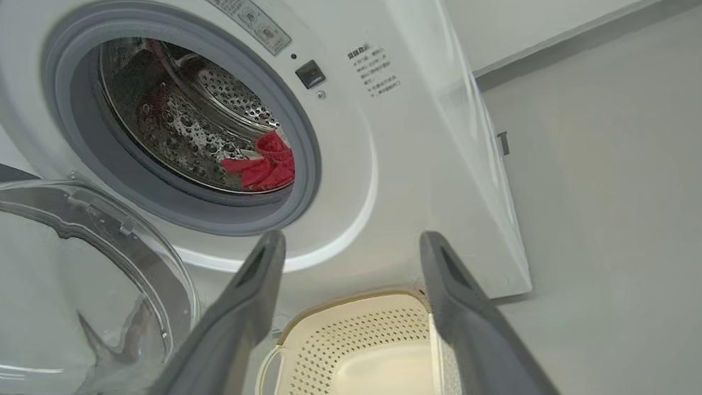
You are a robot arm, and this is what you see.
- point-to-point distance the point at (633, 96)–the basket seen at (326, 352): 0.771 m.
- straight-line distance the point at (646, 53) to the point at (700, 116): 0.234 m.
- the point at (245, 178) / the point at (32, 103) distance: 0.273 m.
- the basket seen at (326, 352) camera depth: 0.608 m.
